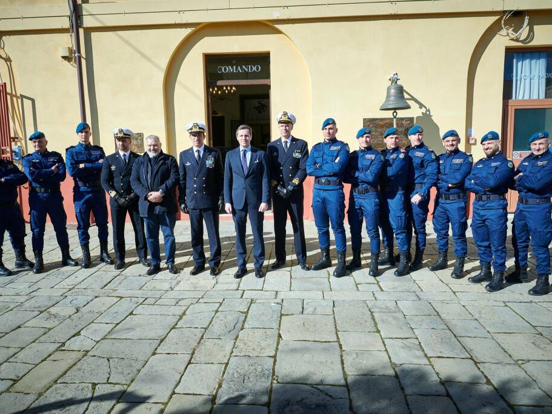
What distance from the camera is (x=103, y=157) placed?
583cm

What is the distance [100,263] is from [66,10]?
19.0ft

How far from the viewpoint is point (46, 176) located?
538 cm

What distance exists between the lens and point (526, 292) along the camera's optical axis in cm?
435

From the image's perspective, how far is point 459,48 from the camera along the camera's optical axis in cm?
792

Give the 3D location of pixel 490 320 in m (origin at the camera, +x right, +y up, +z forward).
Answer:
(1.95, -1.04, 3.63)

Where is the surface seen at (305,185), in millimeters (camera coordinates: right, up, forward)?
(609, 444, 8344)

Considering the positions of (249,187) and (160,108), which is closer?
(249,187)

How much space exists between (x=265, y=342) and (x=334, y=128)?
2873mm

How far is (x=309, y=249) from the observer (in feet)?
21.0

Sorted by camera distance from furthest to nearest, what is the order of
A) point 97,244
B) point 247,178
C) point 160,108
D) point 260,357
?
point 160,108, point 97,244, point 247,178, point 260,357

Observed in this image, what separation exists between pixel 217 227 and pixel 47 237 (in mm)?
4116

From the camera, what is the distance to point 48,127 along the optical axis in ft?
28.2

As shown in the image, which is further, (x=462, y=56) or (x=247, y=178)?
(x=462, y=56)

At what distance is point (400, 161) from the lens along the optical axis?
16.2ft

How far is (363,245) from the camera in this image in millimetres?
6587

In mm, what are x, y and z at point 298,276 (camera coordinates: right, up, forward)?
(282, -876, 5020)

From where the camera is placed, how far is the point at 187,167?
5.20m

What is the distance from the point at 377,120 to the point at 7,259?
693 cm

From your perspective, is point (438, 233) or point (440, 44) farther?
point (440, 44)

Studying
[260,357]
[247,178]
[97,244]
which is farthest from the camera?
[97,244]

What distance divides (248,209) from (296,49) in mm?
4583

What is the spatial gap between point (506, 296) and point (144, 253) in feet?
14.8
